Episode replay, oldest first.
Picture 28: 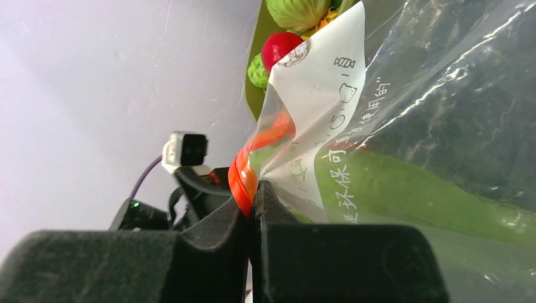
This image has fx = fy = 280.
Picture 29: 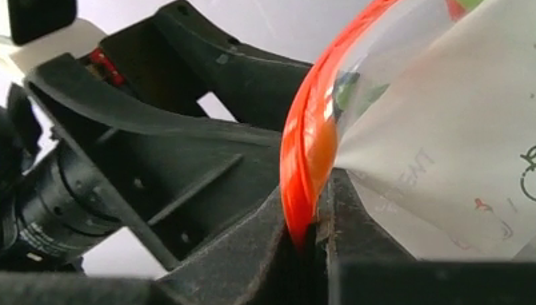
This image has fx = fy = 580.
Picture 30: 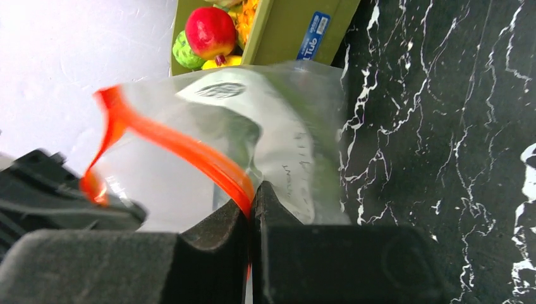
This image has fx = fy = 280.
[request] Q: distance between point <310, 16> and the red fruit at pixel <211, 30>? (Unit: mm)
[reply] 154
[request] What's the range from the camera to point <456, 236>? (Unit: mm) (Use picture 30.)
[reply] 282
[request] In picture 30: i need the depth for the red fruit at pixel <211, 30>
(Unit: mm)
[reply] 387
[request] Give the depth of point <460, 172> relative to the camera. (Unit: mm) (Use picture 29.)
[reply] 153
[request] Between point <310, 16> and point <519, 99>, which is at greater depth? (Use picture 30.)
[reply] point <310, 16>
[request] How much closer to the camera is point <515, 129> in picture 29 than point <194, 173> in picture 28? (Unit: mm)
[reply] 142
